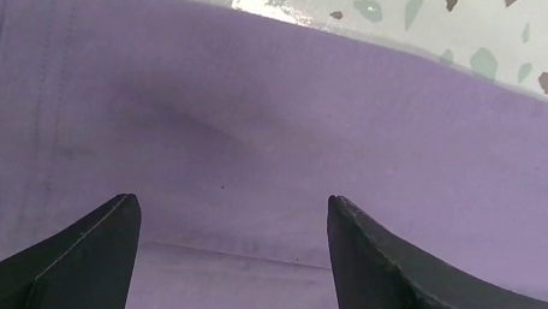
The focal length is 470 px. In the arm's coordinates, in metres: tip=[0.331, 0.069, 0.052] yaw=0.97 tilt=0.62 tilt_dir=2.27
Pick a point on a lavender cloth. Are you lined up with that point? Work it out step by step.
Lavender cloth: pixel (230, 117)
Where the gripper would land if lowered vertically: (214, 159)
Gap right in the image ≈ 0.006 m
Gap up in the image ≈ 0.018 m
Image right, in the arm's axes = (cos(yaw), sin(yaw)) = (cos(0.97), sin(0.97)) = (0.565, 0.825)
Image up, in the arm's axes = (-sin(yaw), cos(yaw)) = (-0.825, 0.565)
Move = gap right * image right + gap up * image up = 0.006 * (0.565, 0.825) + 0.018 * (-0.825, 0.565) = (-0.011, 0.015) m
Goal = tip + move = (0.331, 0.069) + (-0.011, 0.015) = (0.320, 0.084) m
Distance to move = sqrt((-0.011)^2 + 0.015^2) = 0.019 m
Lined up (within 0.02 m)? 0.019 < 0.02, so yes
